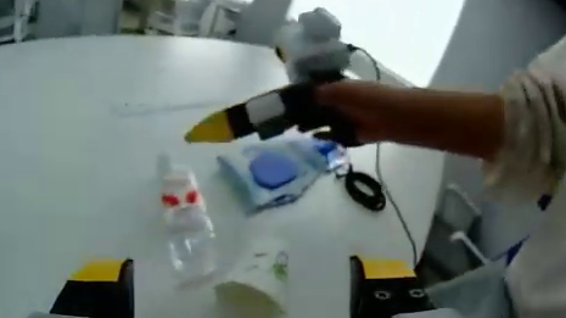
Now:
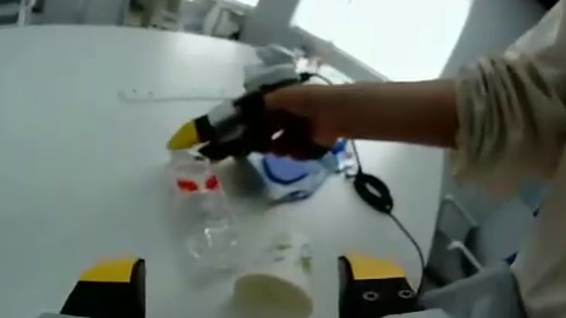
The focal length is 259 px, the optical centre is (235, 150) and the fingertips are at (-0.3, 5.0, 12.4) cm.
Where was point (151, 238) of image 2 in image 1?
[141, 245]
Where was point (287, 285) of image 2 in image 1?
[261, 293]
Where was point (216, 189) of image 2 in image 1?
[196, 202]
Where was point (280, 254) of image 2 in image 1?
[256, 261]
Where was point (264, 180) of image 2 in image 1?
[250, 187]
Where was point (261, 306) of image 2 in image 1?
[238, 311]
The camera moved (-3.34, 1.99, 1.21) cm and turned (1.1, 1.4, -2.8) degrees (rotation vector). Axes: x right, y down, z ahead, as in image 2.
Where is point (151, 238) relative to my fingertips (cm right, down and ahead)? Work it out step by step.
In image 1: (141, 245)
Lens distortion: too large to triangulate
Depth ~ 24.9 cm
Right of the camera ~ -8.7 cm
Down from the camera ~ 9.1 cm
Offset = (right, down, depth) - fingertips = (-8.7, 9.1, 24.9) - (-0.3, 5.0, 12.4) = (-8.4, 4.1, 12.5) cm
If I closed now, would that point be between the fingertips? no
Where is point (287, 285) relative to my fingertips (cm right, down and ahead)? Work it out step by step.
In image 1: (261, 293)
Lens distortion: too large to triangulate
Depth ~ 18.6 cm
Right of the camera ~ 4.2 cm
Down from the camera ~ 10.9 cm
Offset = (right, down, depth) - fingertips = (4.2, 10.9, 18.6) - (-0.3, 5.0, 12.4) = (4.5, 5.9, 6.2) cm
If I closed now, would that point be between the fingertips? no
